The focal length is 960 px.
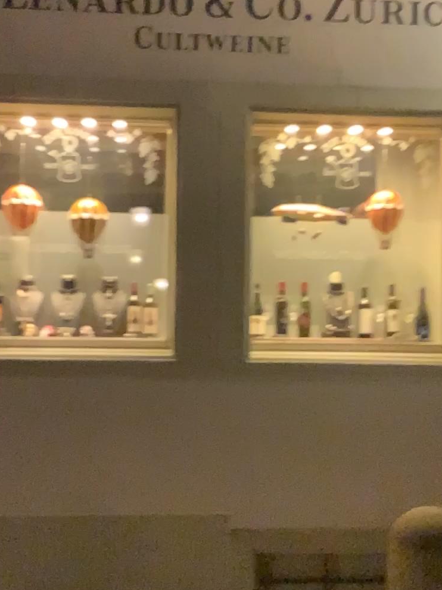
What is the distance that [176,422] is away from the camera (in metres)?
4.61

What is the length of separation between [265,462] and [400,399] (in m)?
0.73

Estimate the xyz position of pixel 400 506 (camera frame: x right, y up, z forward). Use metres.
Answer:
(0.87, -1.03, 4.67)

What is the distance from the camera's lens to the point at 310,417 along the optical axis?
15.3 feet

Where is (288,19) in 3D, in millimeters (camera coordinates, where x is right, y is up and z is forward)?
(331, 1355, 4710)

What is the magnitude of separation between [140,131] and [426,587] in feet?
8.29

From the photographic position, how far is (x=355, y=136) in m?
4.77

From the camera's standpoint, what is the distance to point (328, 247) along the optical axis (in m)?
4.83

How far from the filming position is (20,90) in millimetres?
4642

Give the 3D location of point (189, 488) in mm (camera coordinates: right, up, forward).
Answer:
(-148, -925, 4596)

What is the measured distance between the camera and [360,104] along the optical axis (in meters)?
4.76

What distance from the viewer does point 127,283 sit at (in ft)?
16.0

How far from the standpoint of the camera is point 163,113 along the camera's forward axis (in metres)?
4.72

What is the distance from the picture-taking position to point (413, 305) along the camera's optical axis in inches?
192
